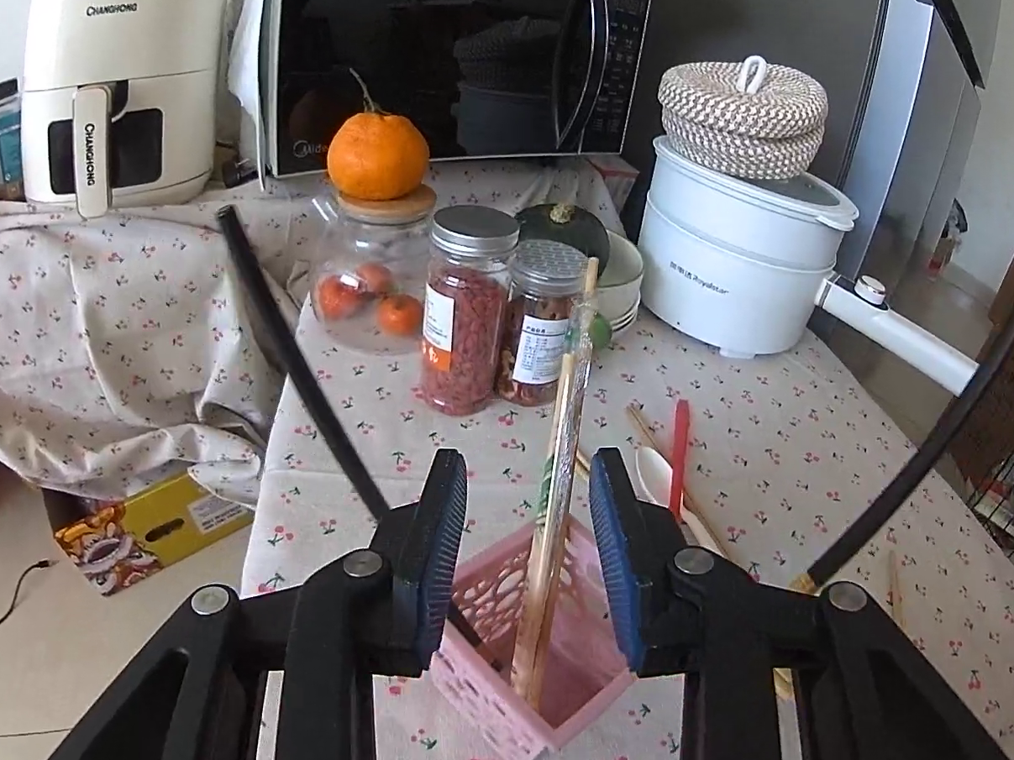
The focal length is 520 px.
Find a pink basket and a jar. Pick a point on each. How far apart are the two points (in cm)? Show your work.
Pink basket: pixel (585, 668), depth ≈ 23.4 cm
Jar: pixel (472, 243), depth ≈ 31.6 cm
Difference across the image ≈ 24.5 cm
Depth difference = 31.6 - 23.4 = 8.2 cm
Straight-line distance = √(difference across the image² + depth difference²) = √(24.5² + 8.2²) = 25.8 cm
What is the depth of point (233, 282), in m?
0.444
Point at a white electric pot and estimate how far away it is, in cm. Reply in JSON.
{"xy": [738, 258], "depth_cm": 45.1}
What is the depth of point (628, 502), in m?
0.097
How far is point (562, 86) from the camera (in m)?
0.575
